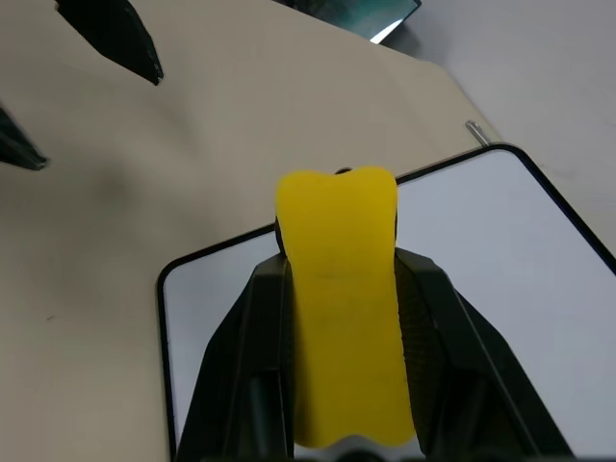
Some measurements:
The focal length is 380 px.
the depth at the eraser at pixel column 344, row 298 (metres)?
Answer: 0.089
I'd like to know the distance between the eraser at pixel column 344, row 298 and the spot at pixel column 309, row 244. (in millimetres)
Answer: 16
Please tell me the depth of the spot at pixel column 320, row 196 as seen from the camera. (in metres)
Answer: 0.099
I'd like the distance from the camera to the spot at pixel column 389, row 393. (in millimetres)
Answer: 84
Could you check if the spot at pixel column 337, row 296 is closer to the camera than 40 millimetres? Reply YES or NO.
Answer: NO
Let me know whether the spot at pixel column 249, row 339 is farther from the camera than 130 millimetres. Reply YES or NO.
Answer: NO
